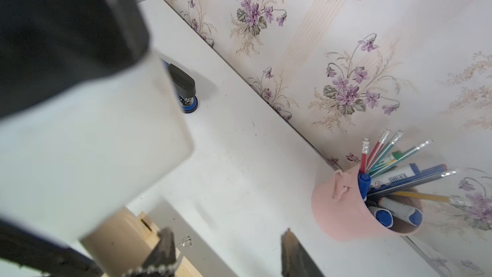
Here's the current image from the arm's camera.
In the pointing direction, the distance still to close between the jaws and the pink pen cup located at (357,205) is 14.6cm.
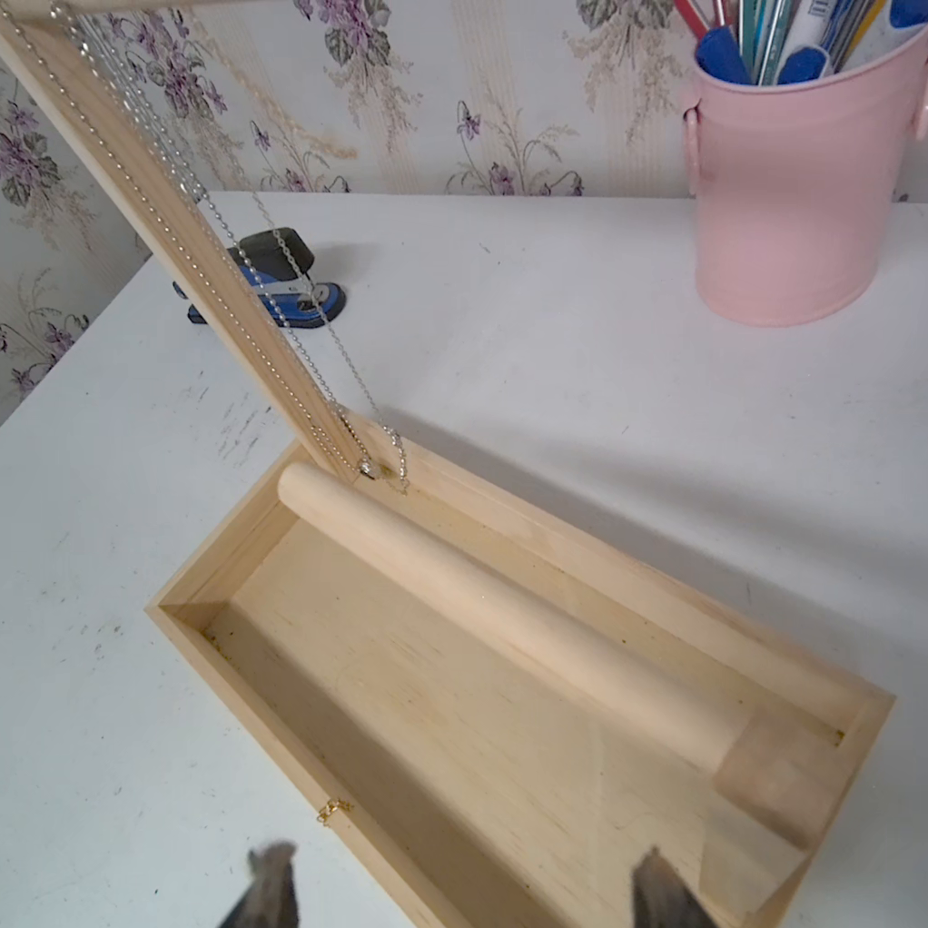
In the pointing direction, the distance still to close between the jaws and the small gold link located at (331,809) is 10.6cm.
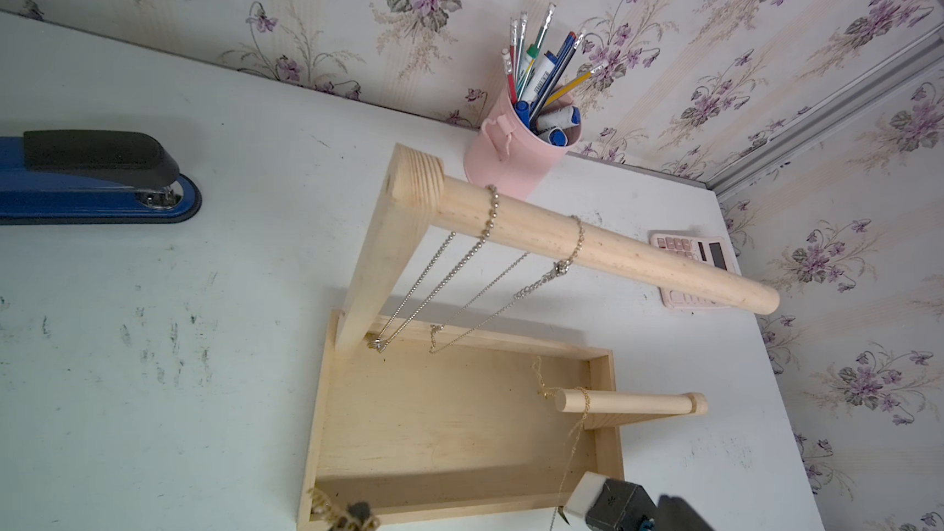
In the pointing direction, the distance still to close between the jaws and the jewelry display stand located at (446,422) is 20.4cm.
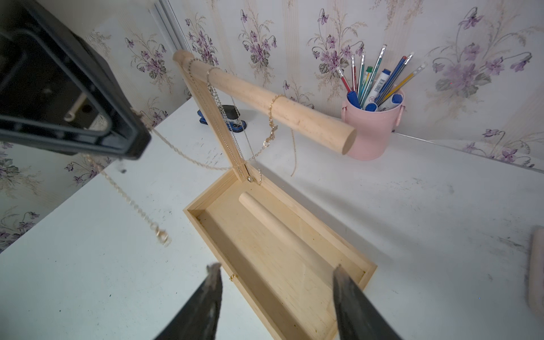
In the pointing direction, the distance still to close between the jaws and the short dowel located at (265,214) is 10.0cm.
